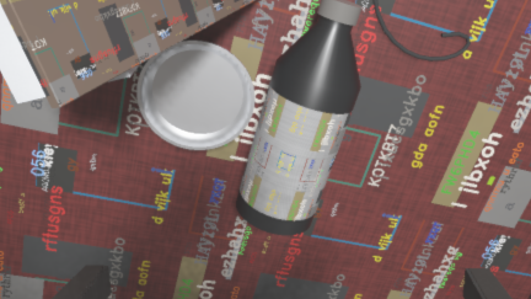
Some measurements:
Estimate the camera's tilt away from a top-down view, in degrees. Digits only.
26

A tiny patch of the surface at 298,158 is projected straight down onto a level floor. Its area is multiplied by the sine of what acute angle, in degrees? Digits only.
86

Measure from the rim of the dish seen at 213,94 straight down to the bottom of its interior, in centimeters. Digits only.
1.1

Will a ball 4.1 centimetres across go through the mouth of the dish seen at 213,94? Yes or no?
Yes.

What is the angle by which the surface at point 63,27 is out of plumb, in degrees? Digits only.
27

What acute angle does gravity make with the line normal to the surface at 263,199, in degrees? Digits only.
31

